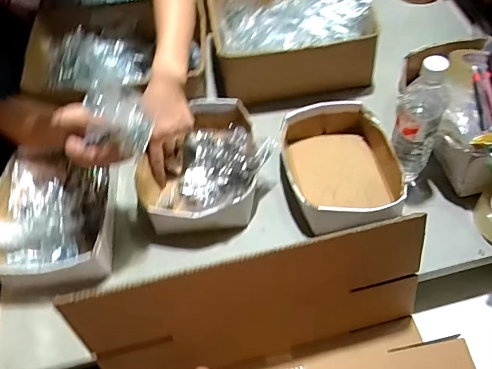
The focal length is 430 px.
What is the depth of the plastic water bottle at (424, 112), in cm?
69.9
